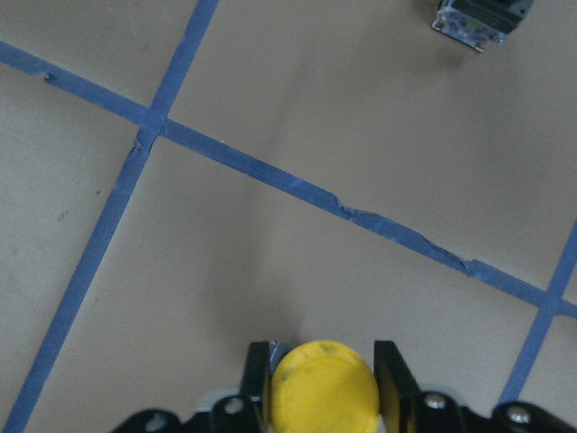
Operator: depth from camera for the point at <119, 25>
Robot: I'd say 21.7cm.
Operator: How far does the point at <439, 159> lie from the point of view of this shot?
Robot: The depth is 22.8cm.
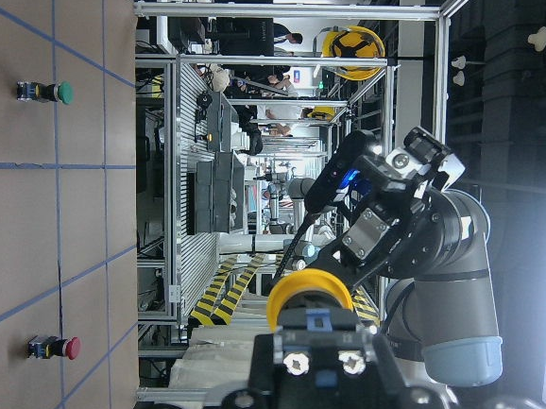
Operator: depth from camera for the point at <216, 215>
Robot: I'd say 224.9cm.
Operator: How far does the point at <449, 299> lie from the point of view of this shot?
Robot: The depth is 41.7cm.
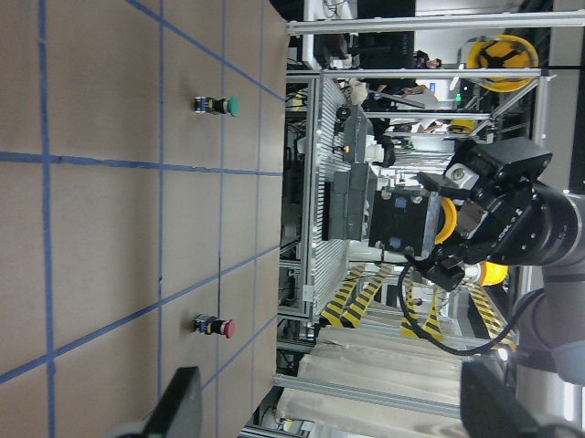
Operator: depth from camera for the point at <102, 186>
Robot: I'd say 58.7cm.
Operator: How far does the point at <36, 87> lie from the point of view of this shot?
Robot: The depth is 47.1cm.
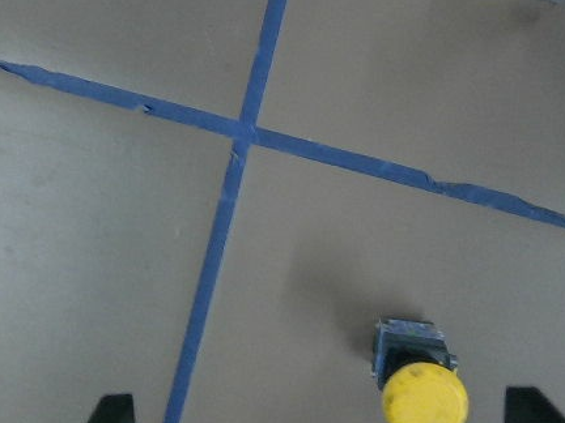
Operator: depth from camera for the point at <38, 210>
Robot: I'd say 35.8cm.
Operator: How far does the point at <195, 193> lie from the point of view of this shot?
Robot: The depth is 34.9cm.
